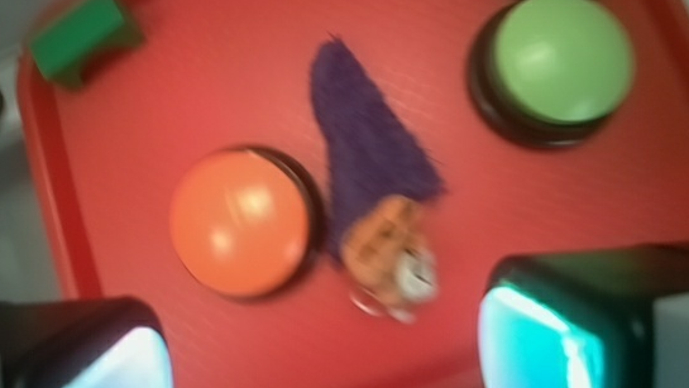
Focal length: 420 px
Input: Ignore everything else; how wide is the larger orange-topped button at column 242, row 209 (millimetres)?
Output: The larger orange-topped button at column 242, row 209: about 76 millimetres.
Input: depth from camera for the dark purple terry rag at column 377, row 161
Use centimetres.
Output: Depth: 23.2 centimetres.
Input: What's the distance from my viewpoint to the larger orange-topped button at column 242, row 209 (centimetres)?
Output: The camera is 21.5 centimetres from the larger orange-topped button at column 242, row 209.
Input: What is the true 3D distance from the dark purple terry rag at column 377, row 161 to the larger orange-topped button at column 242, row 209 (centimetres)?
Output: That's roughly 7.8 centimetres.
